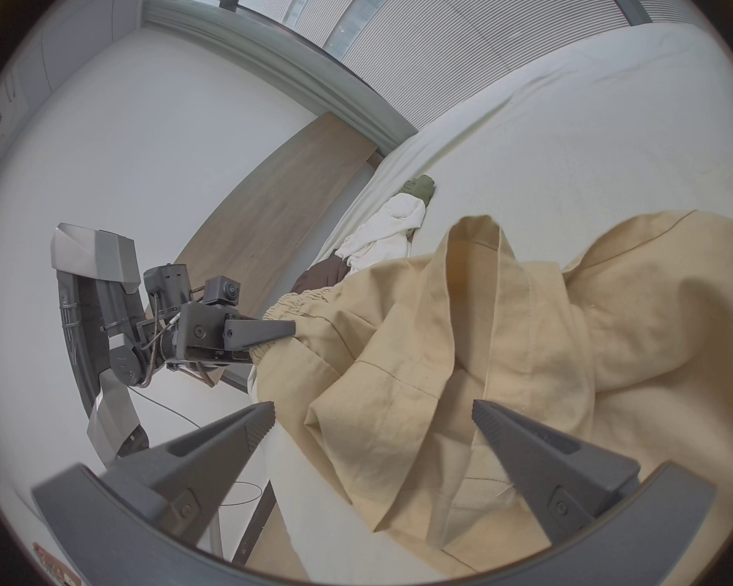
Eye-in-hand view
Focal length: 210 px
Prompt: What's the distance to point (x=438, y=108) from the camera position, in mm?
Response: Approx. 899 mm

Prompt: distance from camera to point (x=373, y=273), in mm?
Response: Approx. 212 mm

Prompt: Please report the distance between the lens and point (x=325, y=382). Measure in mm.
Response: Approx. 144 mm

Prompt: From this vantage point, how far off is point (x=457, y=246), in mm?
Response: Approx. 111 mm

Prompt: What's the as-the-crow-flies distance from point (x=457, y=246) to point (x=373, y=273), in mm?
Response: Approx. 110 mm

